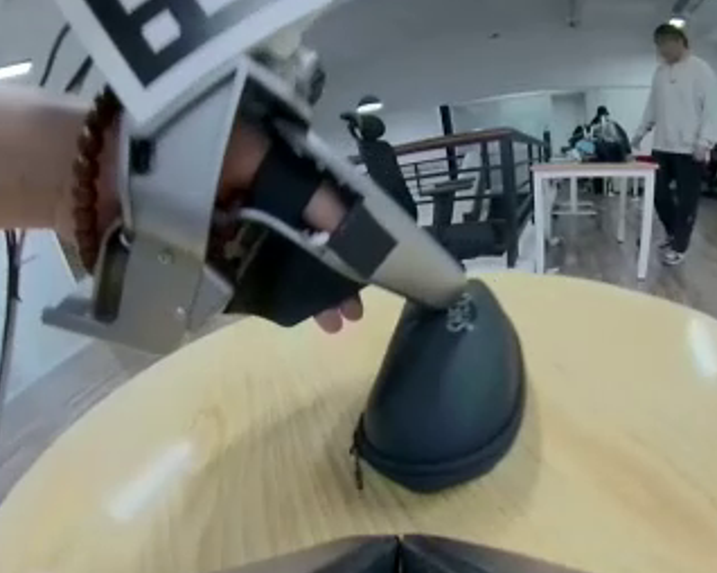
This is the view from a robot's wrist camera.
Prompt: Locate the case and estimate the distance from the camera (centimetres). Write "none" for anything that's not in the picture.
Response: (443, 389), 13.5 centimeters

